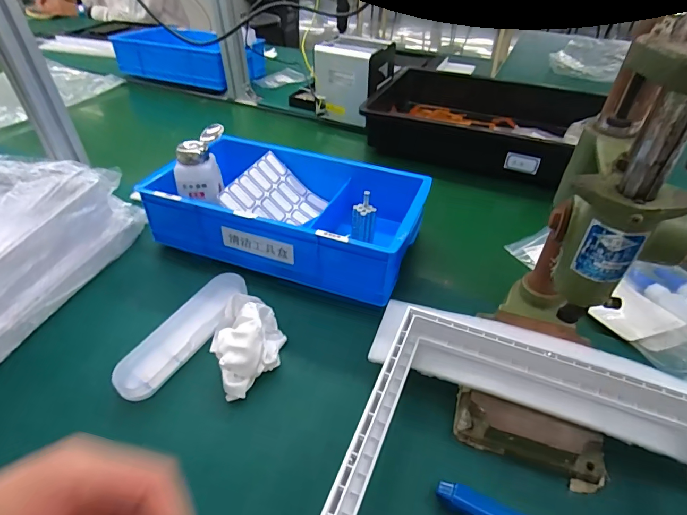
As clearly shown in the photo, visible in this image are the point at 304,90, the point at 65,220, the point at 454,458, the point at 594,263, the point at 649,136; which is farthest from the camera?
the point at 304,90

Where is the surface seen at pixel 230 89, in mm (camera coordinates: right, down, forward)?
(-262, -388, 961)

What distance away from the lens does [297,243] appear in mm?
493

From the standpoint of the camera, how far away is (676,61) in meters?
0.209

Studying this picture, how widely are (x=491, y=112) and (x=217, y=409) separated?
0.837 metres

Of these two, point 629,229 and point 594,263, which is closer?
point 629,229

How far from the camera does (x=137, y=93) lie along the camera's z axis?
3.516 ft

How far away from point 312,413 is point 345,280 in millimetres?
154

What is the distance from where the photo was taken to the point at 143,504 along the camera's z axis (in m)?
0.196

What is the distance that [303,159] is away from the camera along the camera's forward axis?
2.133ft

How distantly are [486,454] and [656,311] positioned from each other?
288 mm

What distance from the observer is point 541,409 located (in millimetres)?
371

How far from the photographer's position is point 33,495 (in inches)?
7.36

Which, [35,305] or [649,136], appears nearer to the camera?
[649,136]

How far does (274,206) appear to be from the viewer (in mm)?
593

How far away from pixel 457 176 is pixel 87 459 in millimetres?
792

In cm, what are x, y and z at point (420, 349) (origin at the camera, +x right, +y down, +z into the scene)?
(7.6, 9.1, 41.0)

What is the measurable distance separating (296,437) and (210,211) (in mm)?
280

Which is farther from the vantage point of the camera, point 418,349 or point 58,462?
point 418,349

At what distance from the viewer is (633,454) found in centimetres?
35.9

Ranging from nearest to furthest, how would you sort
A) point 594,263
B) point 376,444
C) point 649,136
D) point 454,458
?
point 649,136
point 594,263
point 376,444
point 454,458

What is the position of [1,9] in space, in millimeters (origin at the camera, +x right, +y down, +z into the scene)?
(-435, -315, 529)

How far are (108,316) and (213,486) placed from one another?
246 mm
